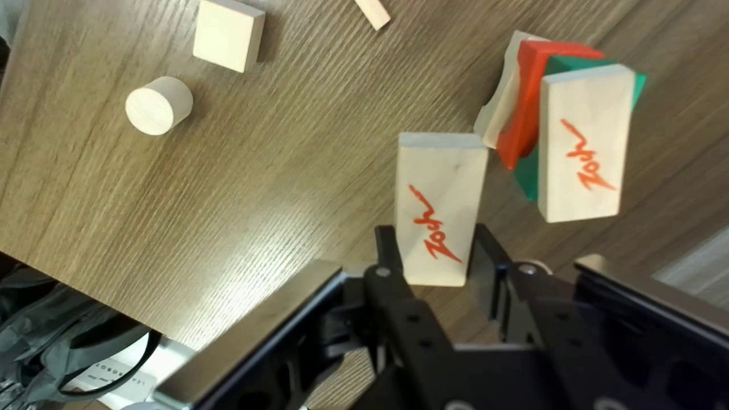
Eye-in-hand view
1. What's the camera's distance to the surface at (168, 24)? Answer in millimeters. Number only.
252
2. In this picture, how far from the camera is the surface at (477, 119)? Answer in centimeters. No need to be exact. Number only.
26
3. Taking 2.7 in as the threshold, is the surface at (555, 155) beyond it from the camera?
Yes
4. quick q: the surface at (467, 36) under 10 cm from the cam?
No
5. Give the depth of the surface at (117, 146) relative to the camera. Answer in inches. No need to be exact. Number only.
12
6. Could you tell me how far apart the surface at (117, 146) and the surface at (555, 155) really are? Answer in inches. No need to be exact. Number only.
11
